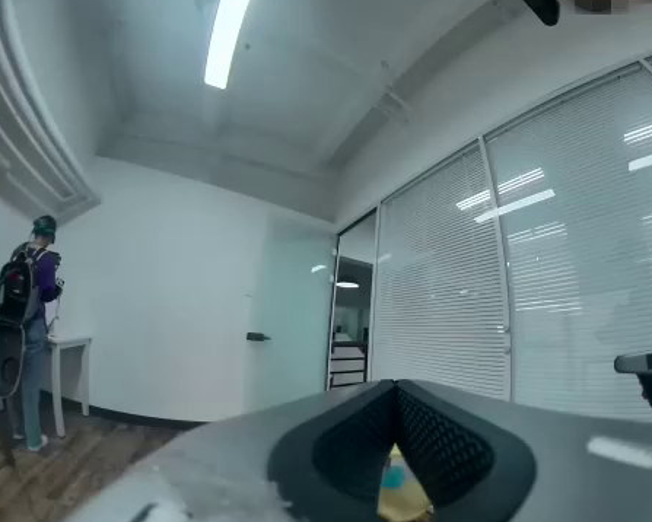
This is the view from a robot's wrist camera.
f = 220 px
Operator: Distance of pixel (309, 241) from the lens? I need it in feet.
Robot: Roughly 9.0 feet.
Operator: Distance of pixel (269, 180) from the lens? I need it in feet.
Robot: Roughly 9.4 feet.
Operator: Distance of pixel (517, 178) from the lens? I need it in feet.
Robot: Roughly 2.8 feet.
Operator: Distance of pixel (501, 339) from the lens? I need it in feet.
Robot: Roughly 2.7 feet.
